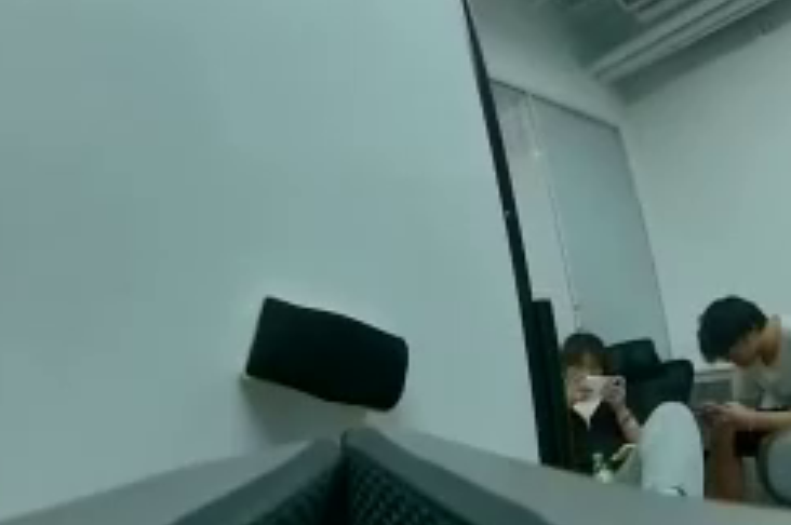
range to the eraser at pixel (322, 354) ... 29.8 cm
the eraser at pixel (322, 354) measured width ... 5.6 cm
